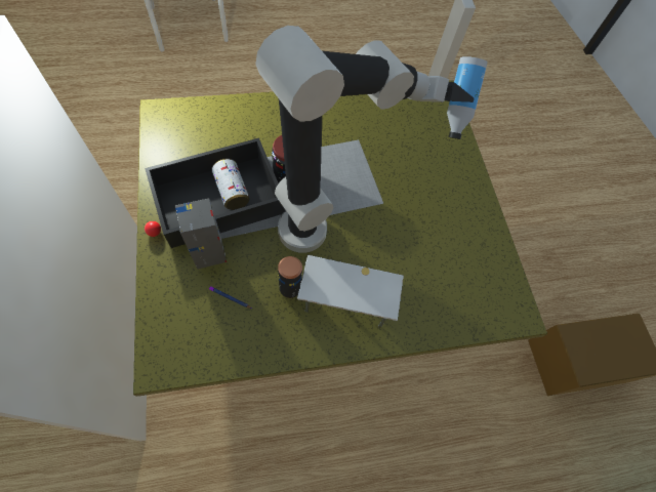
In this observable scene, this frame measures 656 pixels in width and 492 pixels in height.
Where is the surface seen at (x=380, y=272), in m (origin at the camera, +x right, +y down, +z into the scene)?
(0.120, 0.059, 1.034)

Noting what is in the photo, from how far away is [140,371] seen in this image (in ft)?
3.285

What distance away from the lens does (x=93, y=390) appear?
133.0cm

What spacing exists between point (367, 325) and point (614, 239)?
6.139ft

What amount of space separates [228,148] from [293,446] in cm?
121.8

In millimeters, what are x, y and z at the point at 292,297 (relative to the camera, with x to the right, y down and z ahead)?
(-85, 125, 1096)

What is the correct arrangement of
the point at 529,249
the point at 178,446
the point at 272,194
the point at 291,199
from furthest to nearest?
1. the point at 529,249
2. the point at 178,446
3. the point at 272,194
4. the point at 291,199

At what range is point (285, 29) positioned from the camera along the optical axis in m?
0.670

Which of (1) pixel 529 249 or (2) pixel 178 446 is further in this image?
(1) pixel 529 249

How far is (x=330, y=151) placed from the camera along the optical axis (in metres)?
1.303

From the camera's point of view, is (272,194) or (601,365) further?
(601,365)

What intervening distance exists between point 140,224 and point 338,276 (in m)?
0.532

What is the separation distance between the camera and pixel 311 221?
103.3cm

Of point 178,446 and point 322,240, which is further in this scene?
point 178,446

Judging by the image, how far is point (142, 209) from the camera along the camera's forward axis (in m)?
1.176

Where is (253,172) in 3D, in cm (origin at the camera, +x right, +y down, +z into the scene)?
(-20.4, -20.1, 124.8)

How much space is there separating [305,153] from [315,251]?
1.264ft

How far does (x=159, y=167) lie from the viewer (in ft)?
3.769

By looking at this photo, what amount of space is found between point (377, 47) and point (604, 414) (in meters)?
1.855

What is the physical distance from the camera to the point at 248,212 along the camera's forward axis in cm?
112.9

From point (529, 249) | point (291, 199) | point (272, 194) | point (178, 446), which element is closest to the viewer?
point (291, 199)

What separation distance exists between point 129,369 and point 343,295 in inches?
42.09

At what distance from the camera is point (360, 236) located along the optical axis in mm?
1190
